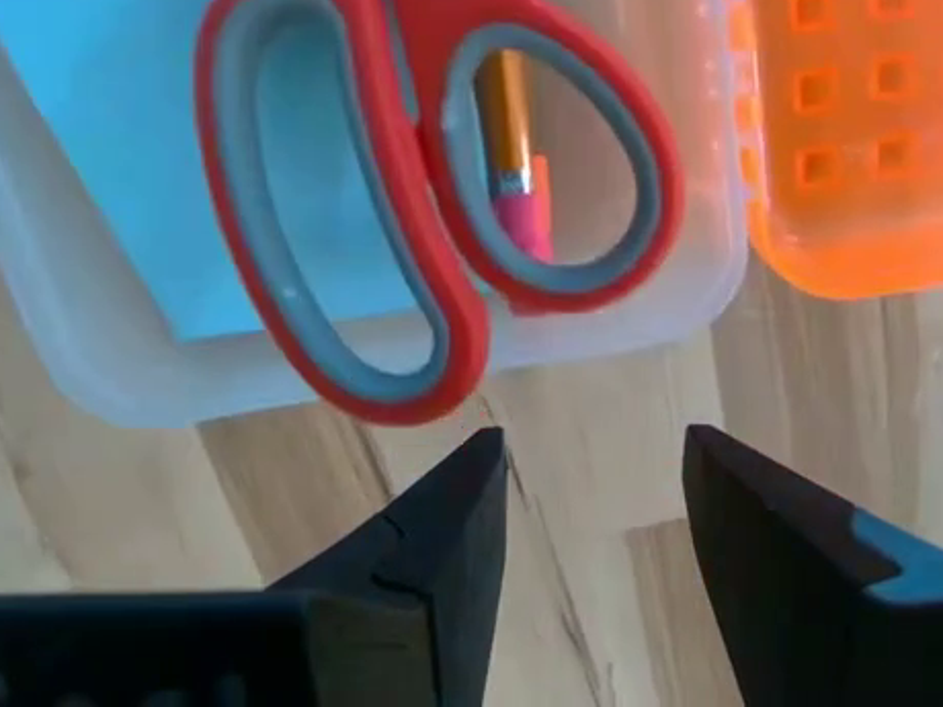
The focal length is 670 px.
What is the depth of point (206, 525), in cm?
16.9
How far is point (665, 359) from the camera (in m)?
0.164
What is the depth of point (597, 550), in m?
0.181
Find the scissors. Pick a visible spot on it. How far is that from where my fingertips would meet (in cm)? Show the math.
Where the fingertips would meet: pixel (607, 455), depth ≈ 10.9 cm
Scissors: pixel (468, 11), depth ≈ 9.5 cm
Forward = object depth − fingertip depth = 9.5 − 10.9 = -1.4 cm
Right of the fingertips ≈ -2.1 cm
Down from the fingertips ≈ -6.6 cm
Distance = √(forward² + right² + down²) = √((-1.4)² + (-2.1)² + (-6.6)²) = 7.1 cm
